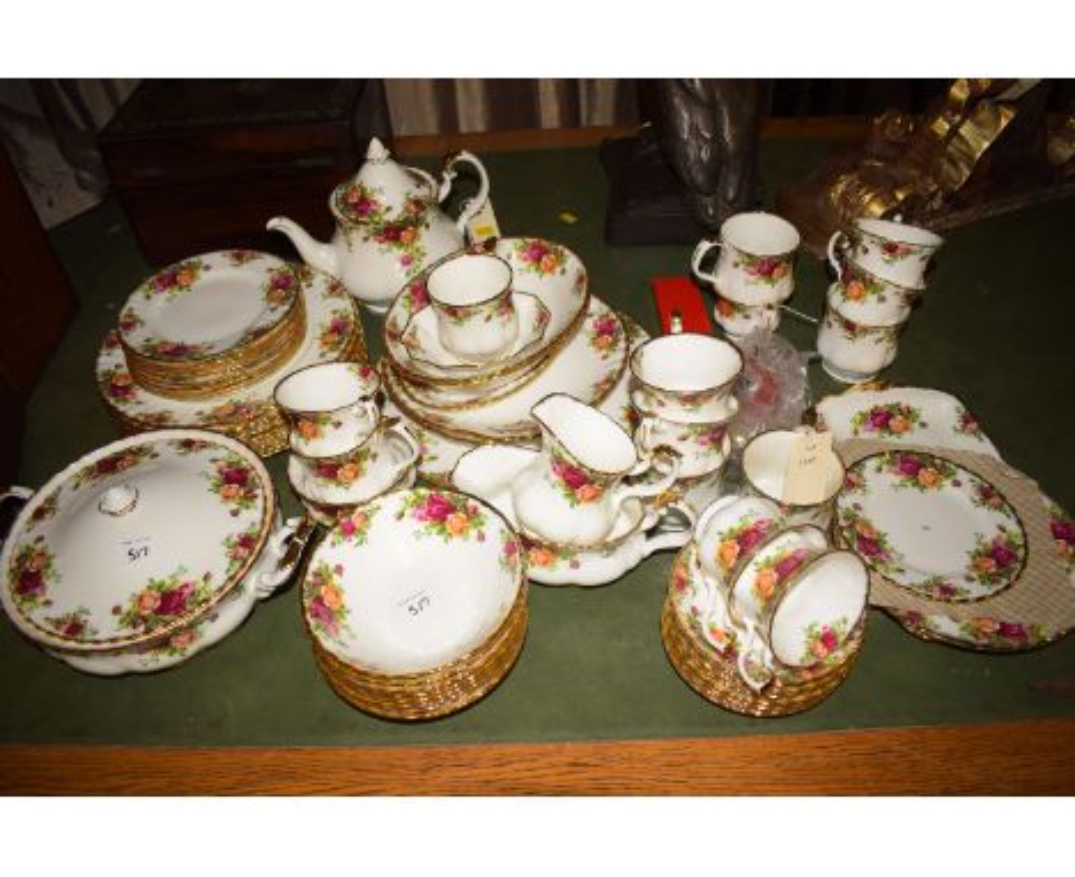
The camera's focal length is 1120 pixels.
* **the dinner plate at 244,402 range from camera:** 1021 mm
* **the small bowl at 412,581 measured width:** 178 mm
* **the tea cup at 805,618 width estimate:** 68 mm
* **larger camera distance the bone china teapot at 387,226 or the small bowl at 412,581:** the bone china teapot
